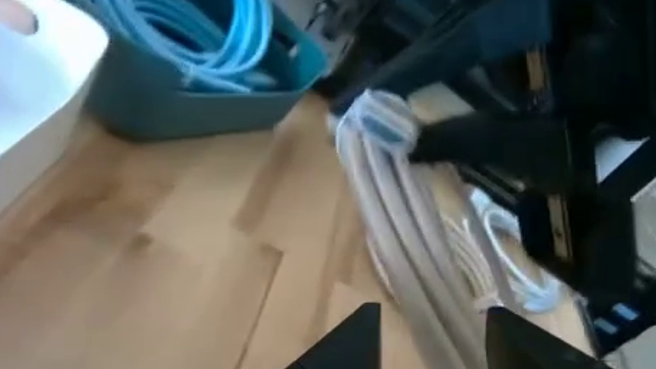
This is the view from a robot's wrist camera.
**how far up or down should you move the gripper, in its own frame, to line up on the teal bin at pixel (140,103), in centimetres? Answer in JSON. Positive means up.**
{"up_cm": 3.8}

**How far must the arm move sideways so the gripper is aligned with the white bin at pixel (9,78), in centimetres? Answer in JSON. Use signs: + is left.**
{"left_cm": 23.8}

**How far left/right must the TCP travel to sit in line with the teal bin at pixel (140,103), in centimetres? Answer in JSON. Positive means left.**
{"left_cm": 17.8}

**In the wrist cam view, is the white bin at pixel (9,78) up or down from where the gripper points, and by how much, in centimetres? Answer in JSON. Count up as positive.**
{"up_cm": 5.4}

